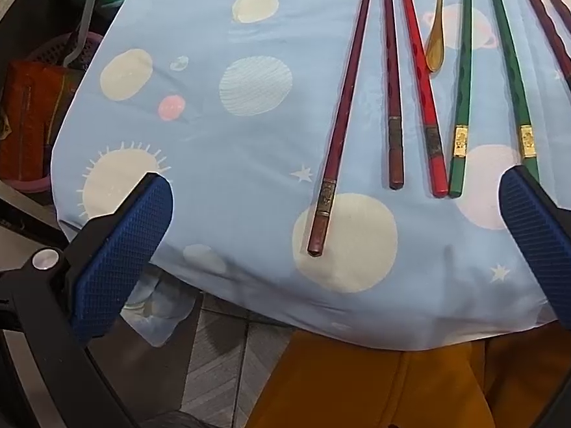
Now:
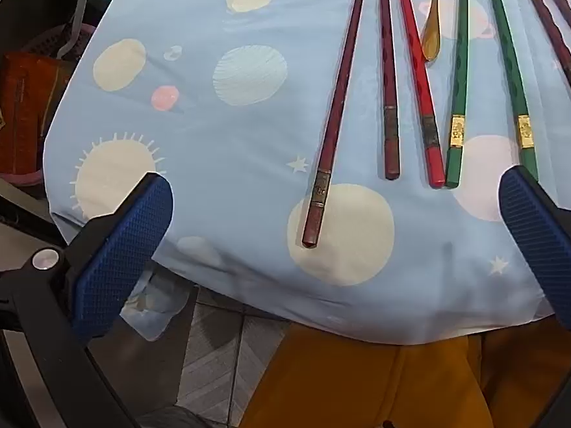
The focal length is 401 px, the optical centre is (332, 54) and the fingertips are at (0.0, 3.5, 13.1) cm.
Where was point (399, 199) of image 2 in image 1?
[403, 208]
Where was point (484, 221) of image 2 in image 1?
[487, 230]
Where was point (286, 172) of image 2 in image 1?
[290, 182]
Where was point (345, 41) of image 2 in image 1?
[350, 51]
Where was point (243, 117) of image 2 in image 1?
[248, 127]
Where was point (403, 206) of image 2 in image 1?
[407, 215]
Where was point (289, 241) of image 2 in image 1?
[294, 250]
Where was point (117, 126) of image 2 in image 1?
[123, 135]
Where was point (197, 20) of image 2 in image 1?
[203, 30]
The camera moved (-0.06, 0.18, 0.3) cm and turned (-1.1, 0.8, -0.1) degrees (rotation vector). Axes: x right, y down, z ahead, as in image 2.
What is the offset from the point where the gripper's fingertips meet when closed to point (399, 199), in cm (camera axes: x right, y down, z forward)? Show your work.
Match in image 1: (403, 208)
Lens distortion: small
Corrected for the turn = (403, 208) rotated by (1.1, -0.8, 0.1) degrees = (396, 199)
Disparity in x = 396 - 399 = -3 px, too small to triangulate
Depth ~ 18.8 cm
Right of the camera ~ 3.3 cm
Down from the camera ~ 7.2 cm
Offset = (right, down, depth) - fingertips = (3.3, 7.2, 18.8) - (0.0, 3.5, 13.1) = (3.3, 3.7, 5.7) cm
Between the fingers? no
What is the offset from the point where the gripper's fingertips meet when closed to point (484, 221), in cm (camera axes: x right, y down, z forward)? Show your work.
Match in image 1: (487, 230)
Lens distortion: too large to triangulate
Depth ~ 17.4 cm
Right of the camera ~ 7.5 cm
Down from the camera ~ 8.2 cm
Offset = (right, down, depth) - fingertips = (7.5, 8.2, 17.4) - (0.0, 3.5, 13.1) = (7.5, 4.7, 4.3) cm
Between the fingers? no
